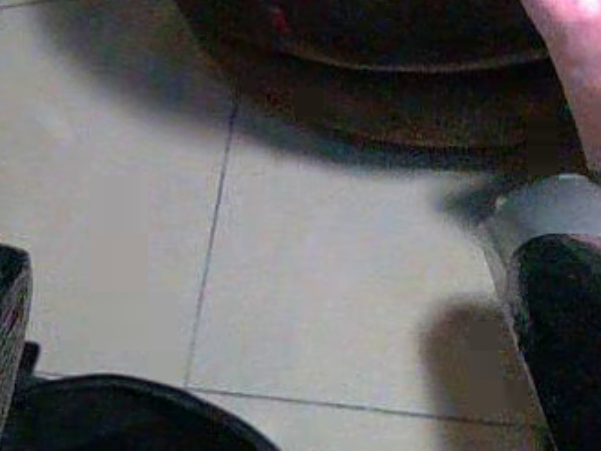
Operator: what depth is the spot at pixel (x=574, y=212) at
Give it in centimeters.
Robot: 42.5 cm
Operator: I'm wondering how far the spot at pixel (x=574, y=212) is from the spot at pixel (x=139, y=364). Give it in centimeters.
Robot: 56.1 cm
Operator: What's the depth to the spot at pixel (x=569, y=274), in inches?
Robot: 3.6 in
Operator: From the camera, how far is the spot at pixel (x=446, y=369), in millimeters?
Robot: 742 mm
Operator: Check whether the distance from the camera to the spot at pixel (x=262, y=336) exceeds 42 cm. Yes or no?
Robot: Yes
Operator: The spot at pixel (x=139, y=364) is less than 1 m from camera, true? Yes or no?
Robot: Yes
